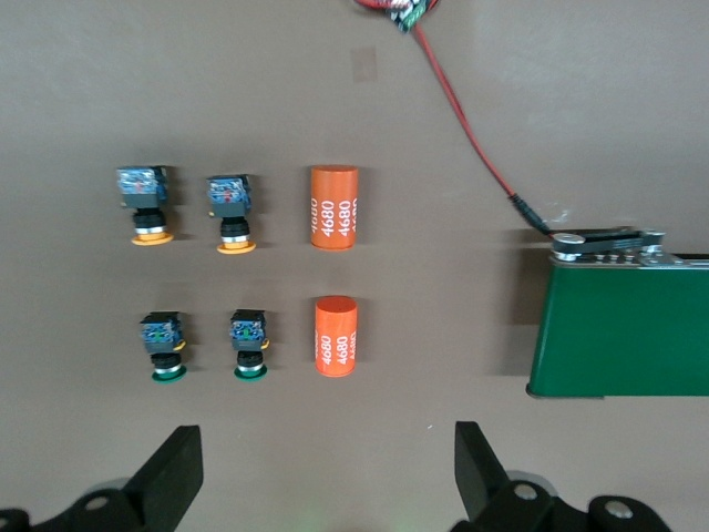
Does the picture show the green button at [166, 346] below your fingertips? no
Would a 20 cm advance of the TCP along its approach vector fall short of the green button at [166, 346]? yes
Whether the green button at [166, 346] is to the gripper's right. no
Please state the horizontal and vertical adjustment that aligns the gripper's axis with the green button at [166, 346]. left: 20.6 cm and down: 5.0 cm
